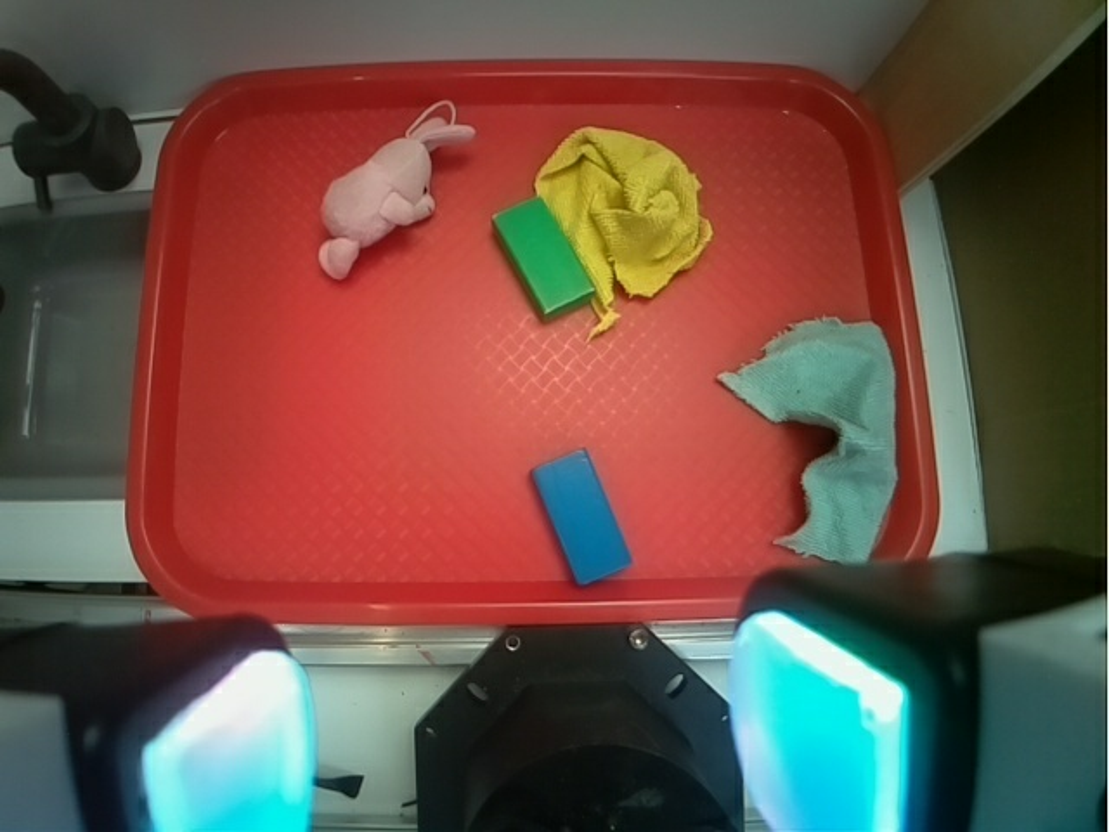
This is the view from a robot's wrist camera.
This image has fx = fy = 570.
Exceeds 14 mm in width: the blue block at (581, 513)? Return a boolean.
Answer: true
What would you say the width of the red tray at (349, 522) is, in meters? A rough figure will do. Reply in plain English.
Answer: The red tray at (349, 522) has a width of 0.40 m.
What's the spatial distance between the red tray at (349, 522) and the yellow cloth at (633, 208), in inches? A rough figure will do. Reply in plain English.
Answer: The actual distance between the red tray at (349, 522) and the yellow cloth at (633, 208) is close to 8 in.
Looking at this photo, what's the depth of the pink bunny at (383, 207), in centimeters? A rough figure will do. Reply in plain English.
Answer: The pink bunny at (383, 207) is at a depth of 28 cm.
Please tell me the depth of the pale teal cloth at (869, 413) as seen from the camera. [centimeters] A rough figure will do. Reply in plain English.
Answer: Relative to the camera, the pale teal cloth at (869, 413) sits at a depth of 27 cm.
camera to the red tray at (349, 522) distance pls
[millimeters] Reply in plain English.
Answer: The red tray at (349, 522) has a depth from the camera of 284 mm.
